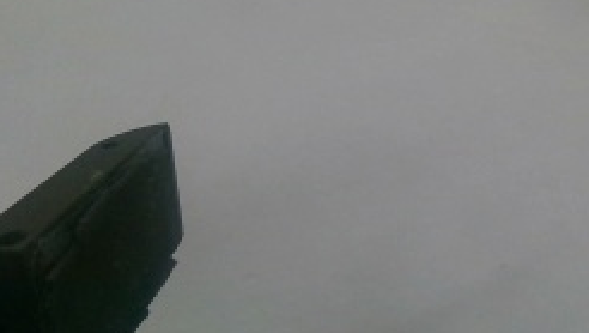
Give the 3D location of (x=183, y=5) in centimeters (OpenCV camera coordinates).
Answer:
(-5.0, -7.4, 24.4)

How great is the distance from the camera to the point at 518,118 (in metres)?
0.182

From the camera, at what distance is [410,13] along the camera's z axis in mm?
228

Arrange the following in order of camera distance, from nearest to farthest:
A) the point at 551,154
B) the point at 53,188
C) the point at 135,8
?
the point at 53,188 < the point at 551,154 < the point at 135,8

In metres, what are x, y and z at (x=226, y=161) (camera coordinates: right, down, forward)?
(-0.022, -0.002, 0.181)

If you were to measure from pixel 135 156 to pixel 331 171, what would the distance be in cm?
9.9

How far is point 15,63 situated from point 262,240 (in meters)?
0.136

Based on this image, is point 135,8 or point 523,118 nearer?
point 523,118

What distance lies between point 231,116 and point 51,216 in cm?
13.0

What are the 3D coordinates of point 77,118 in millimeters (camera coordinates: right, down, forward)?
(-77, -18, 200)

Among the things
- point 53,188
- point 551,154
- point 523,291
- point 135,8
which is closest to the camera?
point 53,188

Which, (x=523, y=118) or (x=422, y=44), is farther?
(x=422, y=44)

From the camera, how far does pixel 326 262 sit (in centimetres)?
15.3

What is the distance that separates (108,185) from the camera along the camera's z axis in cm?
7.6

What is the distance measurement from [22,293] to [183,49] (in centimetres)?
17.2

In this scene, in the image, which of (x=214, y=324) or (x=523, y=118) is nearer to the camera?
(x=214, y=324)

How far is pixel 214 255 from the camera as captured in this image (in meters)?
0.158

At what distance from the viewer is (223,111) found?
0.196 metres

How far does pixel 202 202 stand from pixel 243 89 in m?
0.053

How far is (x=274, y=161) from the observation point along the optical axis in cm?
17.9

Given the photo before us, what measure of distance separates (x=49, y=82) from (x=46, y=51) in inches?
0.85

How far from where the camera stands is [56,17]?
243 mm

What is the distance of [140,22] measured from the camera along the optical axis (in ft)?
0.775
